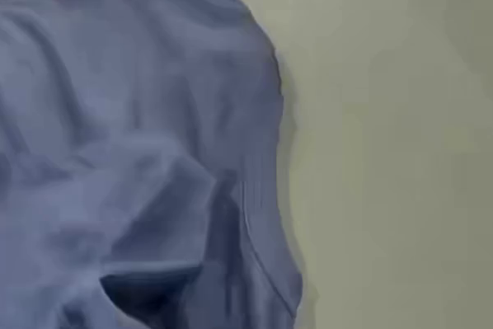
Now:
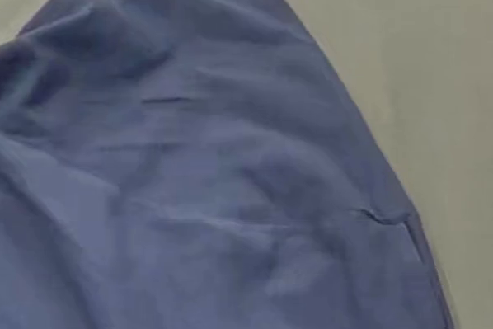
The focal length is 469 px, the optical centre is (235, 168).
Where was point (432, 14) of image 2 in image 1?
out of view
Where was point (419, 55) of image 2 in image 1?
out of view
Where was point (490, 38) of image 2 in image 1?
out of view
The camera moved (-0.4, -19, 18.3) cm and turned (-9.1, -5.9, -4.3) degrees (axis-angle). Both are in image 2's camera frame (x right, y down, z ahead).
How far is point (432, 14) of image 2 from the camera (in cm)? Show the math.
In image 1: out of view, so can't triangulate
Depth ≈ 28.2 cm
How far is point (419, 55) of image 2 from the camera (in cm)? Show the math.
In image 1: out of view, so can't triangulate
Depth ≈ 25.1 cm
